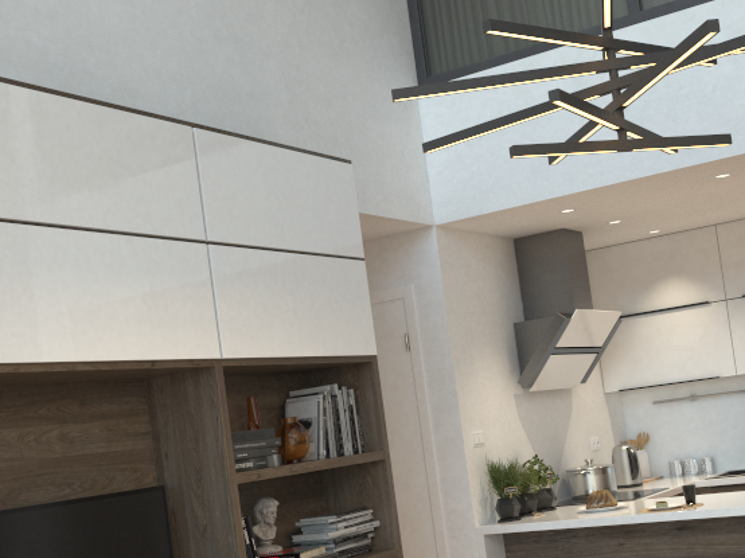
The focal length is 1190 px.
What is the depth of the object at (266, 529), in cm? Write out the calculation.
Endpoints: (264, 497), (267, 553)
Real size ≈ 20.8 cm
Size in the image = √((267 - 264)² + (553 - 497)²) = 56 px
Distance from the camera = focal length × real size / size in the image = 1190 × 20.8 / 56 = 442.0 cm
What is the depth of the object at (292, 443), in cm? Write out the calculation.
Endpoints: (289, 417), (295, 462)
Real size ≈ 17.1 cm
Size in the image = √((295 - 289)² + (462 - 417)²) = 45 px
Distance from the camera = focal length × real size / size in the image = 1190 × 17.1 / 45 = 452.2 cm
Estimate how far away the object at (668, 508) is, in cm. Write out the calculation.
Endpoints: (642, 509), (703, 506)
Real size ≈ 29.0 cm
Size in the image = √((703 - 642)² + (509 - 506)²) = 61 px
Distance from the camera = focal length × real size / size in the image = 1190 × 29.0 / 61 = 565.7 cm
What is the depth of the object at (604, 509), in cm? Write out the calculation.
Endpoints: (575, 510), (628, 507)
Real size ≈ 27.1 cm
Size in the image = √((628 - 575)² + (510 - 507)²) = 53 px
Distance from the camera = focal length × real size / size in the image = 1190 × 27.1 / 53 = 608.5 cm
